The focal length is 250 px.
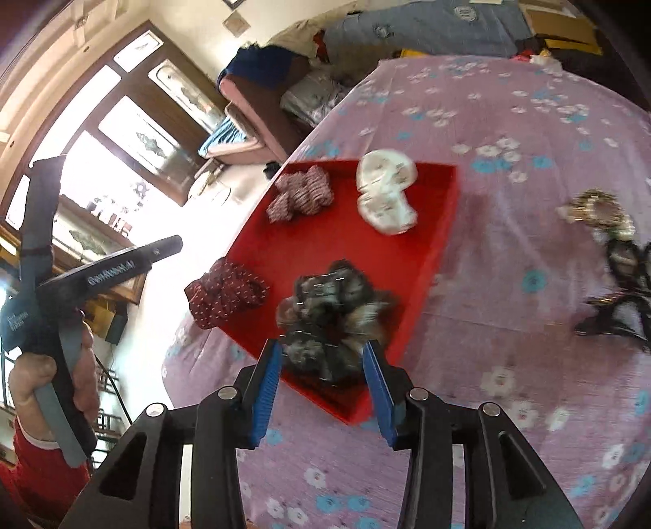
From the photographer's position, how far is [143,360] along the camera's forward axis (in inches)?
74.36

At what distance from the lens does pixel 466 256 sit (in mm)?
188

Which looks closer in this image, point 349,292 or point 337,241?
point 349,292

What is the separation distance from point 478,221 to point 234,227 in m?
1.975

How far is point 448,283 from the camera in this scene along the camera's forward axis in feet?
0.616

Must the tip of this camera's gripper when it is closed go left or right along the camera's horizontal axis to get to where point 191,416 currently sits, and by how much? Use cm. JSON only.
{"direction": "left", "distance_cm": 4.4}

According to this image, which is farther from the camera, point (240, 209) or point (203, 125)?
point (203, 125)

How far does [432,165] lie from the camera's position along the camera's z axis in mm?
205

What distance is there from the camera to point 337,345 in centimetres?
17.4

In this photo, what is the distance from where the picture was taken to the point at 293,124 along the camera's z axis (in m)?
1.587

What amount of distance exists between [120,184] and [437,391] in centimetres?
408.3

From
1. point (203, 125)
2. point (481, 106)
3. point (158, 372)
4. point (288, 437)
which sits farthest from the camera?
point (203, 125)

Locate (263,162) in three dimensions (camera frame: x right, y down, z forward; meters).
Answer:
(-0.541, -1.102, 2.102)

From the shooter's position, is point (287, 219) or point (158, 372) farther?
point (158, 372)

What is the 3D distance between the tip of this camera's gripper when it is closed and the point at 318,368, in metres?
0.049

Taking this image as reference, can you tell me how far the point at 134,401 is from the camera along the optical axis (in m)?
1.741

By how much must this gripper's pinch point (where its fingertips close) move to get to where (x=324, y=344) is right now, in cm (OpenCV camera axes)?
(0.1, 0.9, 4.5)

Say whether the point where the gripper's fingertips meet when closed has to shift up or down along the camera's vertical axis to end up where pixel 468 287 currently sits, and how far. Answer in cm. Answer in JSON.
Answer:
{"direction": "up", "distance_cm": 3.1}

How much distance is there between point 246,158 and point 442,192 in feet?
7.959

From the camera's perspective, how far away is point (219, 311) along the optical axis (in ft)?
0.809

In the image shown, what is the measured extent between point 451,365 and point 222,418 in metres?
0.161

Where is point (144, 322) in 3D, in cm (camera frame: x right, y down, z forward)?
(-189.3, 44.5, 216.3)

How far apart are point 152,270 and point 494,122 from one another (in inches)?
130.53

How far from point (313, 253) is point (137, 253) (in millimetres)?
178

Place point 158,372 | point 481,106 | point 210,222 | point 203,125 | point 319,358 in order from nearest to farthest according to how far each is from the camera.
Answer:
point 319,358, point 481,106, point 158,372, point 210,222, point 203,125

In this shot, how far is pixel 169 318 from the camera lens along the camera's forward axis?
1.892 m

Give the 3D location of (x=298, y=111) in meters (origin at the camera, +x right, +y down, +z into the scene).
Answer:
(-0.153, -1.121, 1.374)
